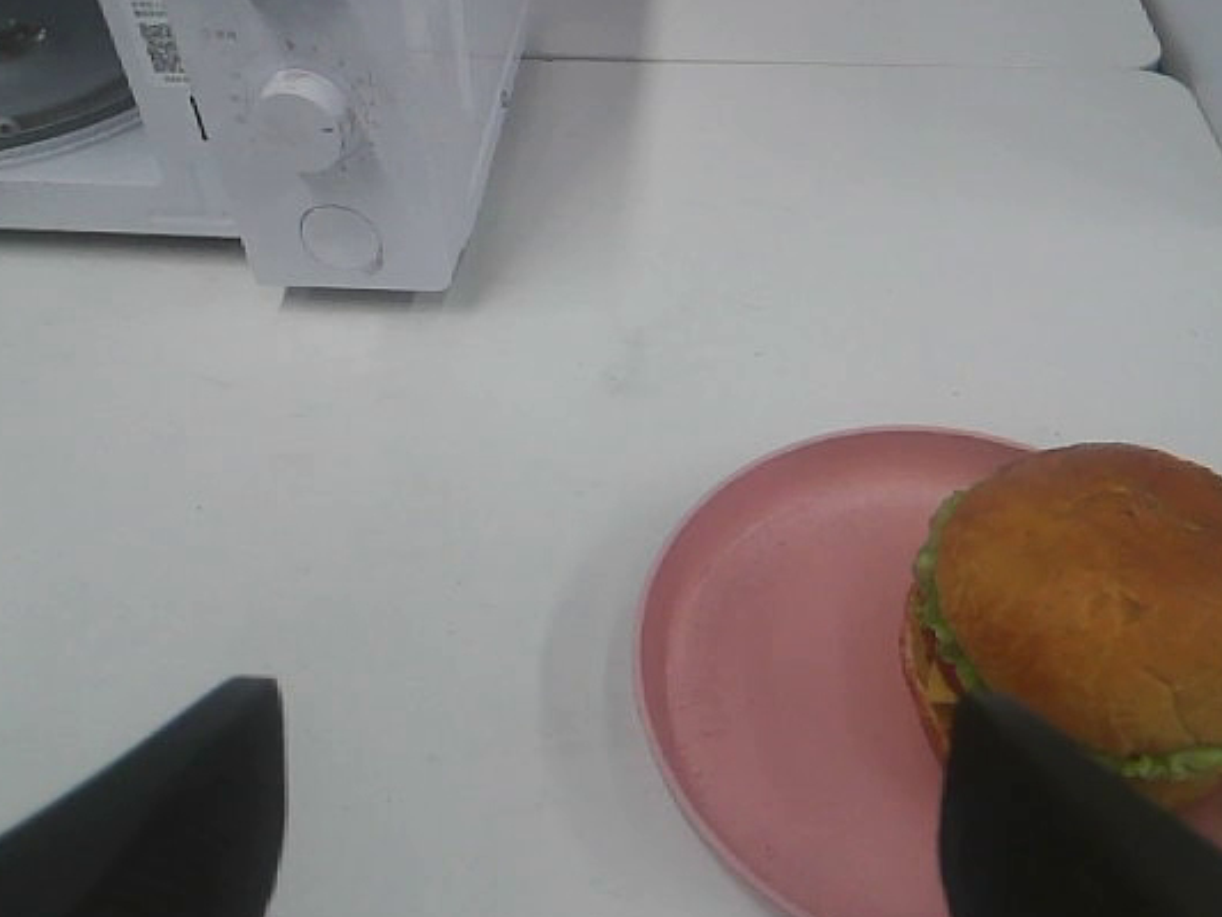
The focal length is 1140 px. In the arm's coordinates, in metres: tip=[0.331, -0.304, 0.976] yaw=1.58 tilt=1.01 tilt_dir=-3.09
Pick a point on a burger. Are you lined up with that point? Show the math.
Burger: at (1119, 590)
Spot straight below the gripper: below the picture
Gap right in the picture ≈ 0.121 m
Gap up in the picture ≈ 0.103 m
Picture right, in the arm's axes = (cos(yaw), sin(yaw)) = (cos(1.58), sin(1.58)) = (-0.009, 1.000)
Picture up, in the arm's axes = (-sin(yaw), cos(yaw)) = (-1.000, -0.009)
Move = gap right * picture right + gap up * picture up = 0.121 * (-0.009, 1.000) + 0.103 * (-1.000, -0.009) = (-0.104, 0.120) m
Goal = tip + move = (0.331, -0.304) + (-0.104, 0.120) = (0.227, -0.184) m
Length of the move = sqrt((-0.104)^2 + 0.120^2) = 0.159 m
Lined up (within 0.02 m)? 0.159 >= 0.02, so no
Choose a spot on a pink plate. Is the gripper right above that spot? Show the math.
Pink plate: at (787, 672)
Spot straight below the gripper: below the picture
Gap right in the picture ≈ 0.047 m
Gap up in the picture ≈ 0.130 m
Picture right, in the arm's axes = (cos(yaw), sin(yaw)) = (cos(1.58), sin(1.58)) = (-0.009, 1.000)
Picture up, in the arm's axes = (-sin(yaw), cos(yaw)) = (-1.000, -0.009)
Move = gap right * picture right + gap up * picture up = 0.047 * (-0.009, 1.000) + 0.130 * (-1.000, -0.009) = (-0.130, 0.046) m
Goal = tip + move = (0.331, -0.304) + (-0.130, 0.046) = (0.201, -0.258) m
Length of the move = sqrt((-0.130)^2 + 0.046^2) = 0.138 m
Lined up (within 0.02 m)? 0.138 >= 0.02, so no
